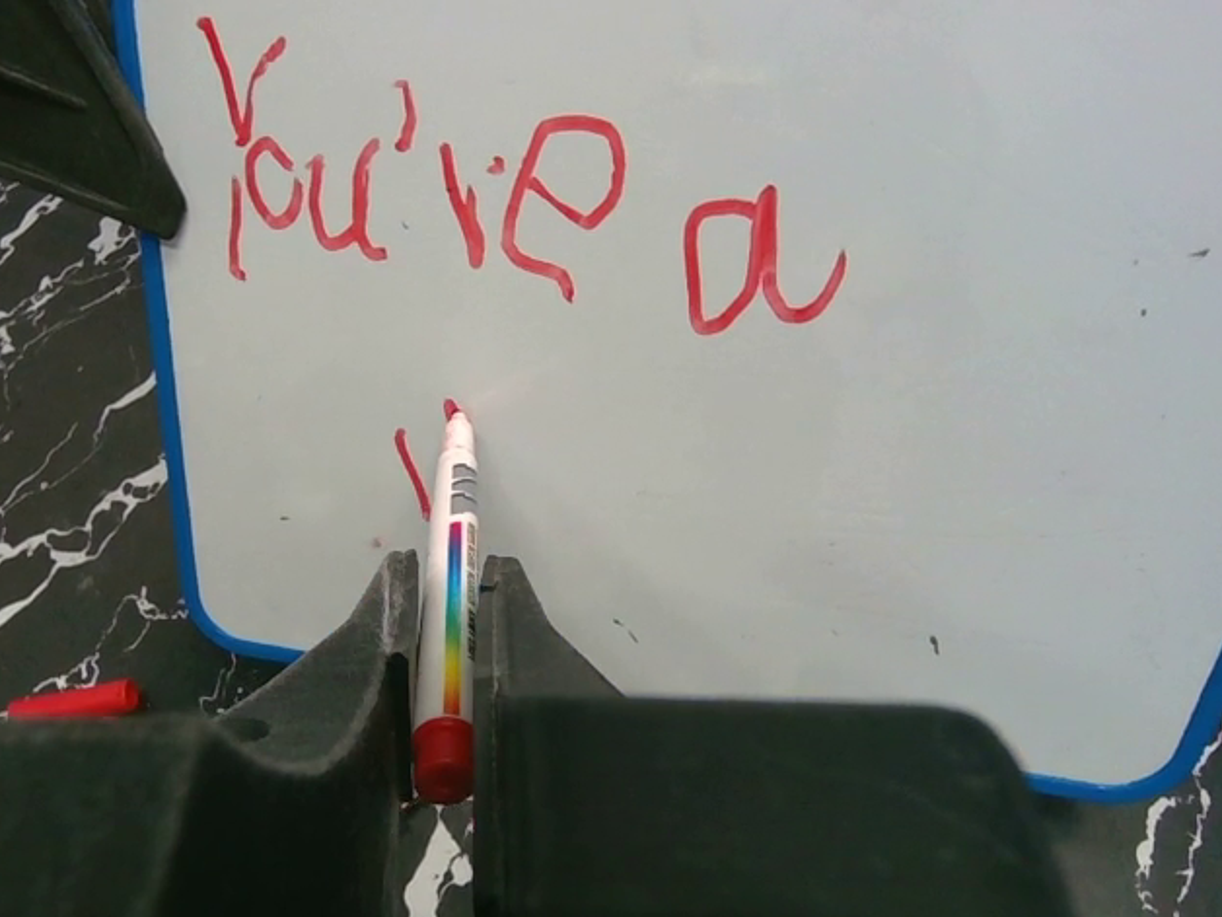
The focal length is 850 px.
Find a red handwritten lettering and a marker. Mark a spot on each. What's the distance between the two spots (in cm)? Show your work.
Red handwritten lettering: pixel (559, 125), depth ~ 19.8 cm
Marker: pixel (450, 555), depth ~ 15.6 cm
Difference across the image ~ 10.0 cm
Depth difference = 19.8 - 15.6 = 4.2 cm
Total distance = sqrt(difference across the image**2 + depth difference**2) = sqrt(10.0**2 + 4.2**2) = 10.8 cm
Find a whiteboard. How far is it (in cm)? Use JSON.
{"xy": [898, 468], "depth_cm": 21.1}
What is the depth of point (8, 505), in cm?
35.1
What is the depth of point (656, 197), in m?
0.199
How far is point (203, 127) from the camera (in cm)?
21.6
